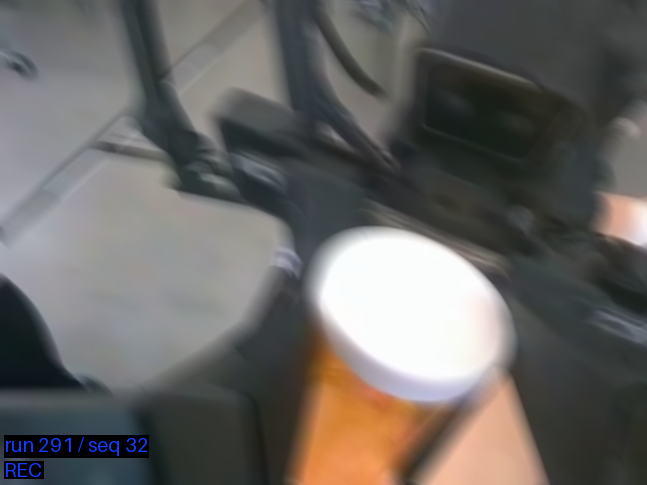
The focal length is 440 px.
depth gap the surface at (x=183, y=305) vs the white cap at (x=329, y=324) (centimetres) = 155.2
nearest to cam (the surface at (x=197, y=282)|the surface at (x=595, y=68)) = surface at (x=595, y=68)
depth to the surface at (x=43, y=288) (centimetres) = 175.2
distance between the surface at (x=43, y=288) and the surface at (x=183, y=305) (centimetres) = 57.8
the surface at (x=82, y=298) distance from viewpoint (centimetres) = 170.5
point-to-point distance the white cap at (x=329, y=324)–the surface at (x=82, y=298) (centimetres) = 186.1
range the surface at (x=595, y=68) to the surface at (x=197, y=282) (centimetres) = 169.5
